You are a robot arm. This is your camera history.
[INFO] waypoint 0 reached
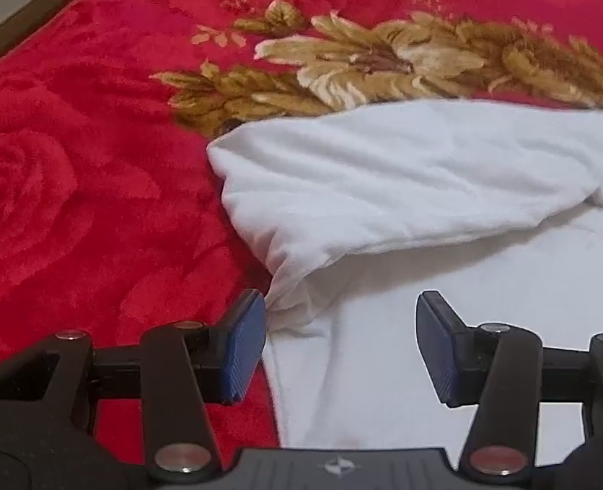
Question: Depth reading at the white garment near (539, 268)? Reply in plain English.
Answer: 0.29 meters.

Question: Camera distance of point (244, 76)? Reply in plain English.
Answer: The camera is 0.44 meters from point (244, 76).

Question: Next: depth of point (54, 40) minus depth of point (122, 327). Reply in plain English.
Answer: Around 0.20 meters, I think.

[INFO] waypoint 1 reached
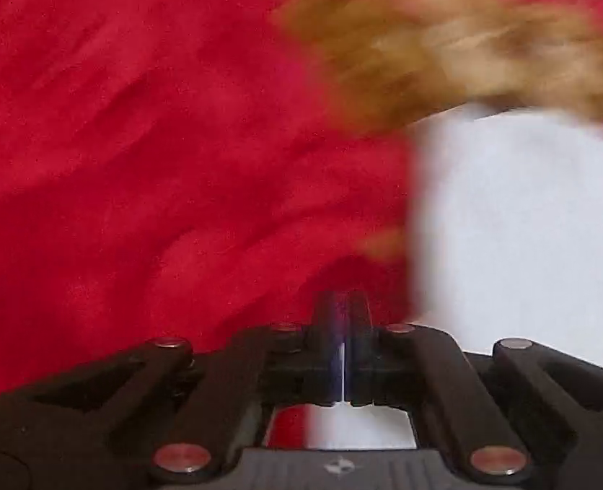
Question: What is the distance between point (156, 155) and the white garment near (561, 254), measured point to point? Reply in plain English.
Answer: About 0.20 meters apart.

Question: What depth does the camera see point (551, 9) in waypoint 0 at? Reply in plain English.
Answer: 0.61 meters or so.

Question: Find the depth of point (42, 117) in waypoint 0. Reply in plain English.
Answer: The depth is 0.38 meters.

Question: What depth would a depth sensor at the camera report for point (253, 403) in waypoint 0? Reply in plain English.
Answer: Depth: 0.25 meters.

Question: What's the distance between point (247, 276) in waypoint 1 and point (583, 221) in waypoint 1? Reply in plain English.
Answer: They're about 0.18 meters apart.

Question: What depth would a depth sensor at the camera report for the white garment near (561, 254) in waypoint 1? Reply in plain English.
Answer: Depth: 0.24 meters.

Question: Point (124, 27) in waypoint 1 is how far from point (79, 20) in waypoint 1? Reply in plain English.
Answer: ~0.03 meters

